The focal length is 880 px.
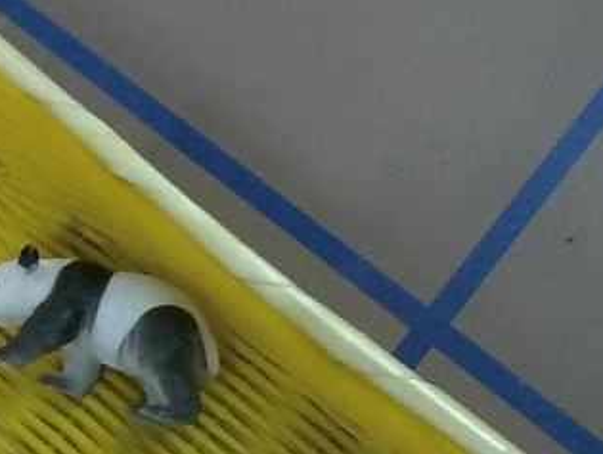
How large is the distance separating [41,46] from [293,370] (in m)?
0.167

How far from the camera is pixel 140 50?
35.5cm

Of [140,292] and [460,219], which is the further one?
[460,219]

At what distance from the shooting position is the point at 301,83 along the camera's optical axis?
343 mm

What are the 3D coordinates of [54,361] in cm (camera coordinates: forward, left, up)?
(31.8, 8.4, -4.6)

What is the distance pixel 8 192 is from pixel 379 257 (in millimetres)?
135

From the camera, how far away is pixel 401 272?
0.323 m

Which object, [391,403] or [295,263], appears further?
[295,263]

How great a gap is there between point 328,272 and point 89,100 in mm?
115

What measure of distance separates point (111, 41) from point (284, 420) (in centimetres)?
16.3

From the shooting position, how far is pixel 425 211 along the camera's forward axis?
0.326 metres

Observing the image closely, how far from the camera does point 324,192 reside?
1.092 feet

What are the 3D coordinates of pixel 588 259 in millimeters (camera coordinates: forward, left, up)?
(313, -105, -12)

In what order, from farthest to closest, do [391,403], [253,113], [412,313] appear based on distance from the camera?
1. [253,113]
2. [412,313]
3. [391,403]

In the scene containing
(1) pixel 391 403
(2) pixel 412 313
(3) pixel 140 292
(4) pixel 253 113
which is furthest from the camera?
(4) pixel 253 113

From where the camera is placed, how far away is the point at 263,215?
0.334m

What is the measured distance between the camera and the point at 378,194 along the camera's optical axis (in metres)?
0.330

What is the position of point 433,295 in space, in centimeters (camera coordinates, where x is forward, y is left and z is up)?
(31.9, -4.8, -2.5)

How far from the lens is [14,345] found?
290 mm

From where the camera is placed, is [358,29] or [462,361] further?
[358,29]

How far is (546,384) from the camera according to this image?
30.7 cm

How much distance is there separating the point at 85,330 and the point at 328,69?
13.2 cm
